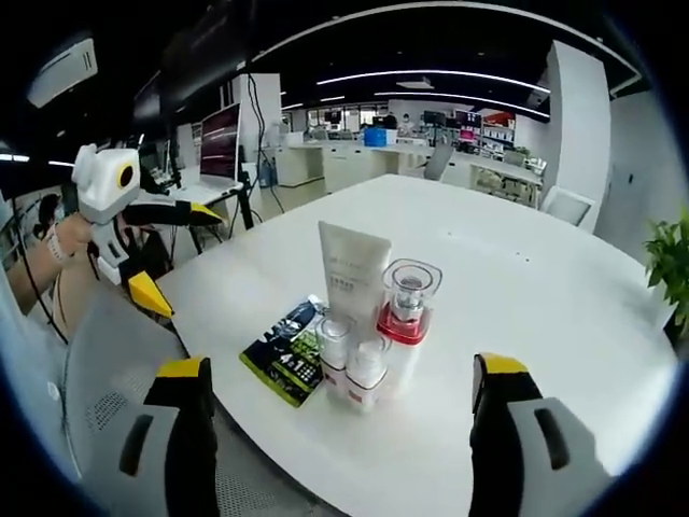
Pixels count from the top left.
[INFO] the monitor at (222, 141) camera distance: 535 mm
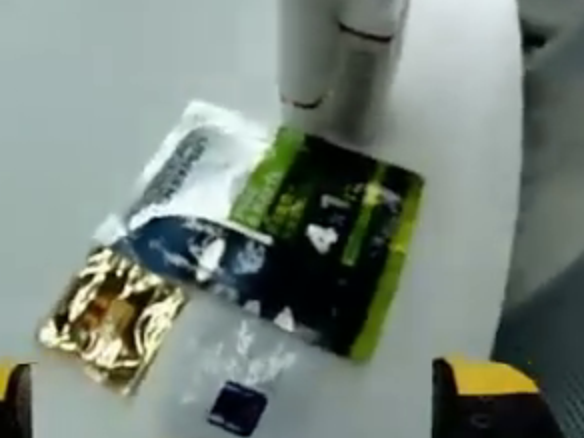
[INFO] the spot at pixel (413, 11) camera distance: 348 mm
